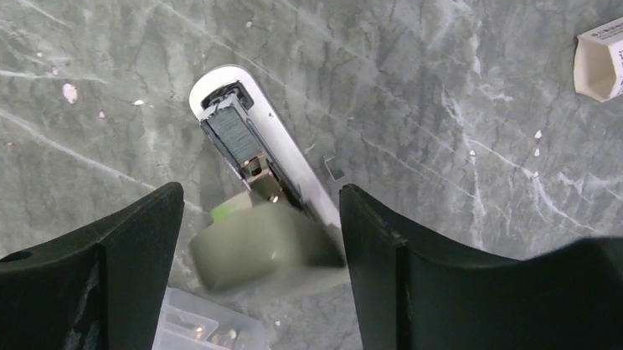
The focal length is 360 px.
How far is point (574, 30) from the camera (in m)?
0.166
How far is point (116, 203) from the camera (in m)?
0.178
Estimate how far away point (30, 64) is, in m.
0.149
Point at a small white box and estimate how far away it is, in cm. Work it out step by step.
Pixel: (599, 48)
Endpoints: (598, 27), (598, 100)
Span in the image = 100 − 27 = 73 px
Real span ≈ 3.3 cm
Depth = focal length × real span ÷ span in the image = 360 × 3.3 ÷ 73 = 16.3 cm
